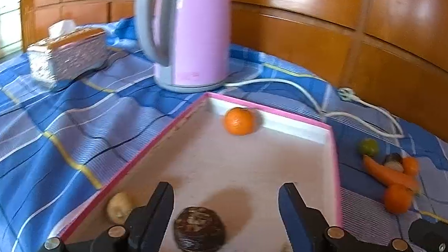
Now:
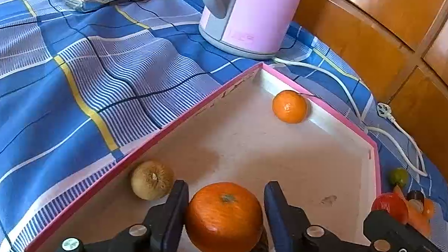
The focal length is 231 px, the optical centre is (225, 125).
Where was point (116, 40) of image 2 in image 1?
[89, 108]
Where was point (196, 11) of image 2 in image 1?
[151, 65]
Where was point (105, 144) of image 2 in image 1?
[93, 185]
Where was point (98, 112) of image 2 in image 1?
[85, 164]
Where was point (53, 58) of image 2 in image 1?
[43, 133]
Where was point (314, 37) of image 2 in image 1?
[260, 53]
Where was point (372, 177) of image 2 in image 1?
[330, 155]
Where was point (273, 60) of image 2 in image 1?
[225, 87]
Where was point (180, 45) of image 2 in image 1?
[141, 99]
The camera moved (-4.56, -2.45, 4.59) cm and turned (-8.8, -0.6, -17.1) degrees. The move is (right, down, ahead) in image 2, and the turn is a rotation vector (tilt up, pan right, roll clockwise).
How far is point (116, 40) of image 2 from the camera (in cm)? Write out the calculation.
Match in image 1: (89, 108)
Lens distortion: too large to triangulate
Depth by eye ≈ 27.2 cm
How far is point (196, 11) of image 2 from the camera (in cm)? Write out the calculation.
Match in image 1: (151, 65)
Lens distortion: too large to triangulate
Depth by eye ≈ 42.5 cm
